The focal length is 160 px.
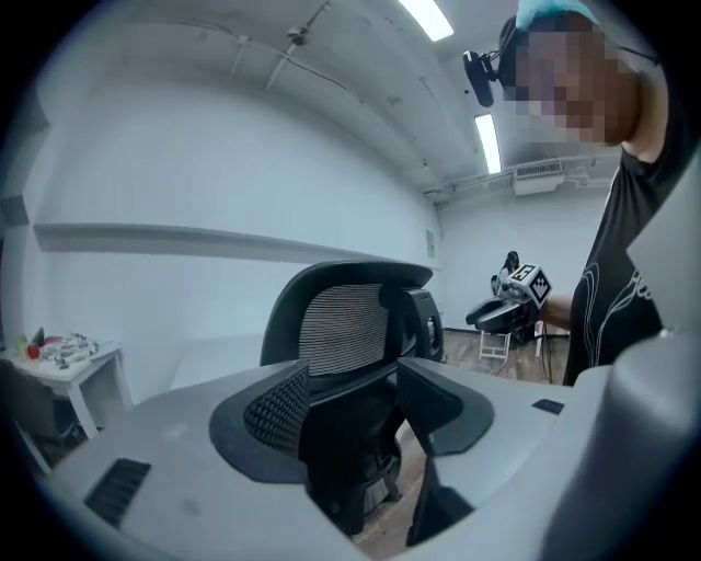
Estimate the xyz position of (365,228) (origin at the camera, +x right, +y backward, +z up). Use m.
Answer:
(0.145, -1.853, 0.605)

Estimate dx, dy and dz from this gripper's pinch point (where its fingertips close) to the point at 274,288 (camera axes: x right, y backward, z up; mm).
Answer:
(-639, -1150, -10)

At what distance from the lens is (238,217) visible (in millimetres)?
999

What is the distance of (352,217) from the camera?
172.3 centimetres

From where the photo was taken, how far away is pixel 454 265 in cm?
335.6

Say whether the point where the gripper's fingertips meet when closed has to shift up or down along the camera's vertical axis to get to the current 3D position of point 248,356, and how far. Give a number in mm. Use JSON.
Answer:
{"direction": "down", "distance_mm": 502}

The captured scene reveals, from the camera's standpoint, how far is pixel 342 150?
1.634 meters

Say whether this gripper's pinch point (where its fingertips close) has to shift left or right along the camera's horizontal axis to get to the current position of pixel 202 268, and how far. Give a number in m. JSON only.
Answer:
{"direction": "left", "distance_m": 1.041}

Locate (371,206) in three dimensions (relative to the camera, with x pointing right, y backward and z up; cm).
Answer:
(23.7, -193.9, 92.2)

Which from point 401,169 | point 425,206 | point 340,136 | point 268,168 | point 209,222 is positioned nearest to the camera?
point 209,222

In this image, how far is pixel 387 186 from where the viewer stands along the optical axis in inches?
85.82

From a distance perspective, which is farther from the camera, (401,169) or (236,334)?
(401,169)

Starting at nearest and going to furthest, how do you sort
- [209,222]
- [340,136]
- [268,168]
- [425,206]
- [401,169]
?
1. [209,222]
2. [268,168]
3. [340,136]
4. [401,169]
5. [425,206]

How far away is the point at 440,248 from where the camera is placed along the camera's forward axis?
3.516 meters

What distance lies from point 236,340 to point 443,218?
4.303 meters

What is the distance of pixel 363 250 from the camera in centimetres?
182.7

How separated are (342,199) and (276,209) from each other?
72.4 centimetres

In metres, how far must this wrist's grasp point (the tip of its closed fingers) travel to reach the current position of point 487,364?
2.577

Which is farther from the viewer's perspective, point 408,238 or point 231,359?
point 408,238

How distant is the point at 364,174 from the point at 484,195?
9.512ft

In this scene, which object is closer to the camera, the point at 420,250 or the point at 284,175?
the point at 284,175

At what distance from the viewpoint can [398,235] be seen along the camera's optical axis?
2.314 m

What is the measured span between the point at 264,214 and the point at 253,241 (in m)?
0.227

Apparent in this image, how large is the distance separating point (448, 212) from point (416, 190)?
44.73 inches

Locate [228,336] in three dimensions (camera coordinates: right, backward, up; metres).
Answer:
(-0.898, -0.999, -0.406)

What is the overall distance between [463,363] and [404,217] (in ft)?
7.548

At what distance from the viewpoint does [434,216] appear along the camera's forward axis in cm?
334.8
